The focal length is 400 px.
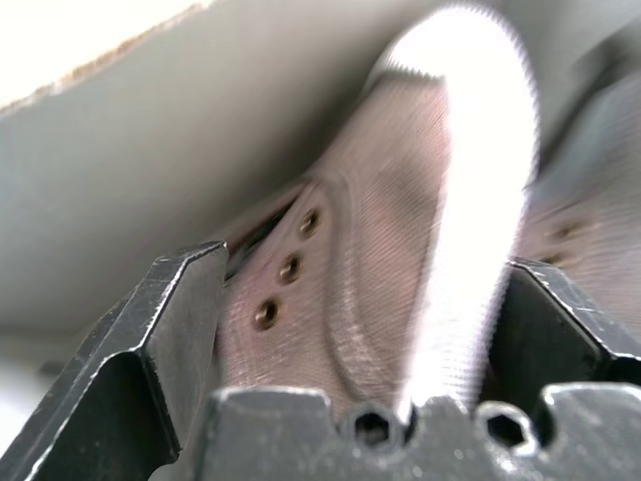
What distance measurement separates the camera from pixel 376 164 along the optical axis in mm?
99

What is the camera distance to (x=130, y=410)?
0.062m

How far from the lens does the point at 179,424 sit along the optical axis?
2.74 inches

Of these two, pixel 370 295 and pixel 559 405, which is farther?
pixel 370 295

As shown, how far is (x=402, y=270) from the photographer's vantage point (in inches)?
3.19

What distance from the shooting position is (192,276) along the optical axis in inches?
3.12

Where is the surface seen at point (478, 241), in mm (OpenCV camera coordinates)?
(32, 0, 79)

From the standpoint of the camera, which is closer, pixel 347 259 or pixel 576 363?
pixel 576 363

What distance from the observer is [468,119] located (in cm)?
8.5

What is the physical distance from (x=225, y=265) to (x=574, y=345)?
7.1 centimetres

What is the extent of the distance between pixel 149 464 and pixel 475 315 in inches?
2.58

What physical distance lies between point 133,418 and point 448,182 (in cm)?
7.1

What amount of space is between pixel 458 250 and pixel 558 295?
0.75 inches

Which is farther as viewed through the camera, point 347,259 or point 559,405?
point 347,259

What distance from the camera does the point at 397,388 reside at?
0.236 ft

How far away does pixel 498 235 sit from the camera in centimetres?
8.0

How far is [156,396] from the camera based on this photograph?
0.064m

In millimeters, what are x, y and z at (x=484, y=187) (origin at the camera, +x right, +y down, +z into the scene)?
(34, -10, 80)

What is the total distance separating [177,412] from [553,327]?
6.8 cm

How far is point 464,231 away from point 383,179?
25 mm

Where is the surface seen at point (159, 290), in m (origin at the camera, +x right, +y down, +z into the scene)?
(-0.028, 0.009, 0.071)
